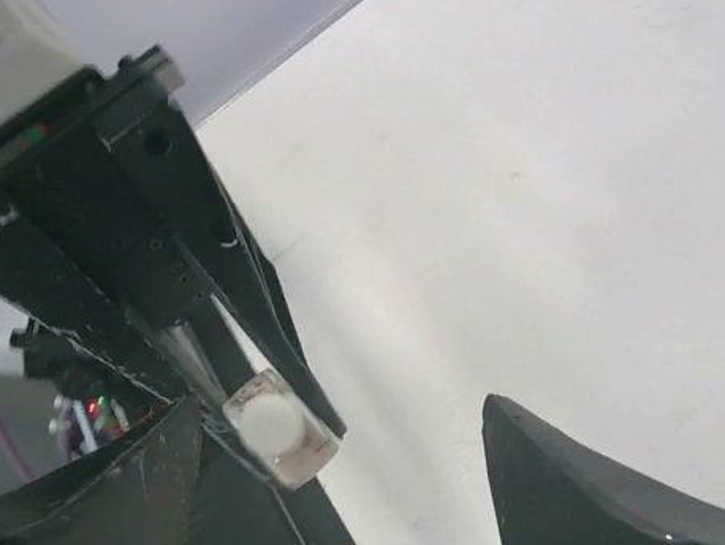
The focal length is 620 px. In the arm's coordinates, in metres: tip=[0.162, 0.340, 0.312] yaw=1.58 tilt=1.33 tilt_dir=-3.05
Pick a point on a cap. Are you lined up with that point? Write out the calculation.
Cap: pixel (268, 423)
Spot straight below the gripper: (498, 543)
Offset right in the image ≈ -0.033 m
Offset up in the image ≈ 0.007 m
Image right, in the arm's axes = (cos(yaw), sin(yaw)) = (cos(1.58), sin(1.58)) = (-0.009, 1.000)
Image up, in the arm's axes = (-sin(yaw), cos(yaw)) = (-1.000, -0.009)
Move = offset right × image right + offset up × image up = -0.033 × (-0.009, 1.000) + 0.007 × (-1.000, -0.009) = (-0.007, -0.033) m
New position = tip + move = (0.162, 0.340) + (-0.007, -0.033) = (0.155, 0.307) m
Length of the move = √((-0.007)² + (-0.033)²) = 0.034 m
Lined up (within 0.02 m)? 0.034 ≥ 0.02, so no
